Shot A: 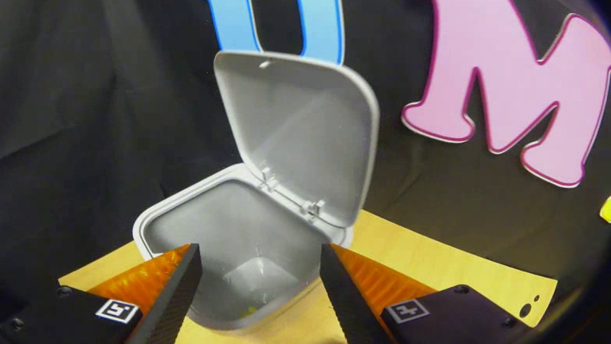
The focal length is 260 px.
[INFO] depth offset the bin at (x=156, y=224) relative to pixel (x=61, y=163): -9 inches
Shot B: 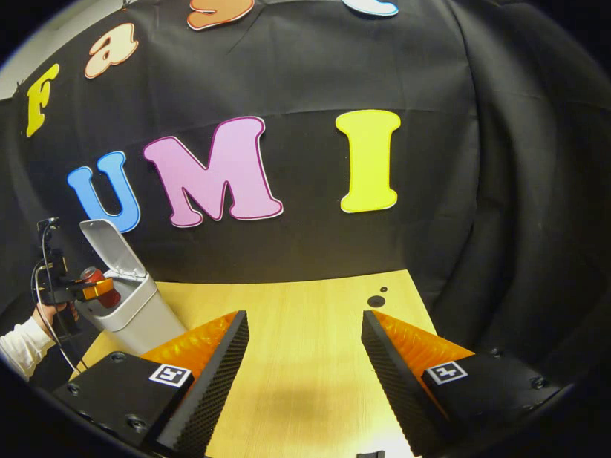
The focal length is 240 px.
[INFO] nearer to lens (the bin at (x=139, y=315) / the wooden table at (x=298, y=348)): The bin
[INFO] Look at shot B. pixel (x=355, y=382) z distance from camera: 17 inches
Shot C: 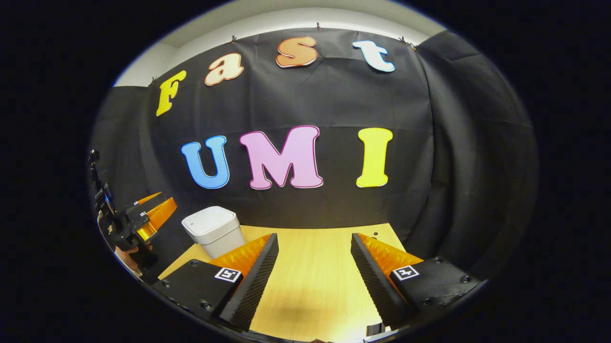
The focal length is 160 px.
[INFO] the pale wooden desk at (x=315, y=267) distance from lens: 20 inches
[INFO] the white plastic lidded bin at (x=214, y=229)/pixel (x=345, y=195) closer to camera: The white plastic lidded bin at (x=214, y=229)
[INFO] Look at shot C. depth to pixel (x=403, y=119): 21 inches
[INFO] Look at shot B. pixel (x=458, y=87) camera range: 17 inches
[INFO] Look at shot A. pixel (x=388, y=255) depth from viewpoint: 21 inches
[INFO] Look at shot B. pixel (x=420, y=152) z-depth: 21 inches
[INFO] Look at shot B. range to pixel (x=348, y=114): 19 inches
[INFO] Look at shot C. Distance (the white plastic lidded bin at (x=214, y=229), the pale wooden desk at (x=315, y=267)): 17 inches
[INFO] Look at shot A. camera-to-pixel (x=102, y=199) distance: 28 inches
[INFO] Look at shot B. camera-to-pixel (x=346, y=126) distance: 20 inches
